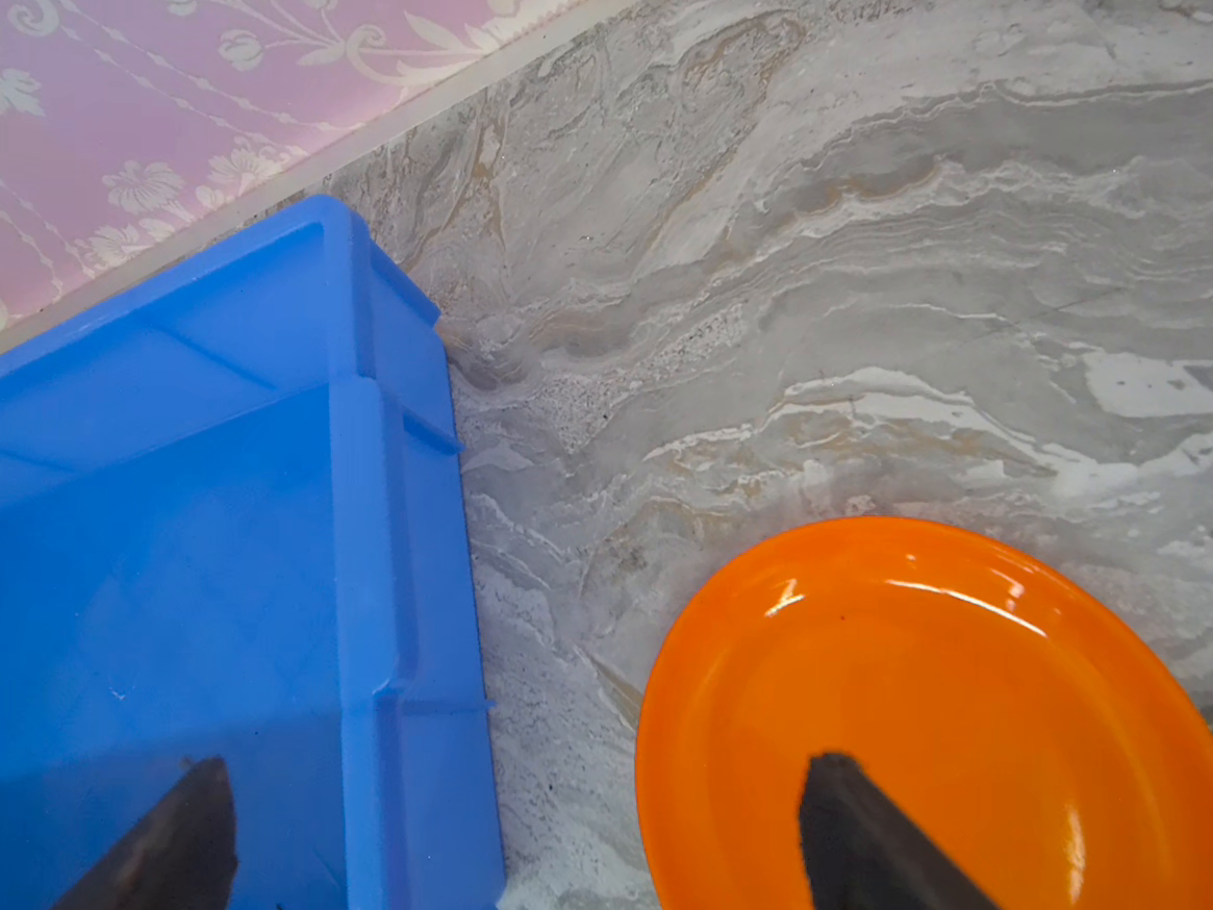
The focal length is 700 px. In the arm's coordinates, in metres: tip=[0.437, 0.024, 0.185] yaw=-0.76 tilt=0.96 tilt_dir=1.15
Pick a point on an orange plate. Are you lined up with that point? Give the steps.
Orange plate: pixel (969, 706)
Going straight down, the gripper lands at: (718, 754)
Error right in the picture ≈ 0.075 m
Error up in the picture ≈ 0.013 m
Picture right, in the arm's axes = (cos(yaw), sin(yaw)) = (cos(-0.76), sin(-0.76)) = (0.725, -0.689)
Picture up, in the arm's axes = (-sin(yaw), cos(yaw)) = (0.689, 0.725)
Move = error right × picture right + error up × picture up = 0.075 × (0.725, -0.689) + 0.013 × (0.689, 0.725) = (0.063, -0.042) m
Target = tip + move = (0.437, 0.024) + (0.063, -0.042) = (0.500, -0.018) m
Length of the move = √(0.063² + (-0.042)²) = 0.076 m
Lined up (within 0.02 m)? 0.076 ≥ 0.02, so no
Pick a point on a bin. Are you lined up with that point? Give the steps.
Bin: pixel (407, 545)
Going straight down, the gripper lands at: (718, 754)
Error right in the picture ≈ -0.070 m
Error up in the picture ≈ 0.055 m
Picture right, in the arm's axes = (cos(yaw), sin(yaw)) = (cos(-0.76), sin(-0.76)) = (0.725, -0.689)
Picture up, in the arm's axes = (-sin(yaw), cos(yaw)) = (0.689, 0.725)
Move = error right × picture right + error up × picture up = -0.070 × (0.725, -0.689) + 0.055 × (0.689, 0.725) = (-0.013, 0.088) m
Target = tip + move = (0.437, 0.024) + (-0.013, 0.088) = (0.424, 0.112) m
Length of the move = √((-0.013)² + 0.088²) = 0.089 m
Lined up (within 0.02 m)? 0.089 ≥ 0.02, so no
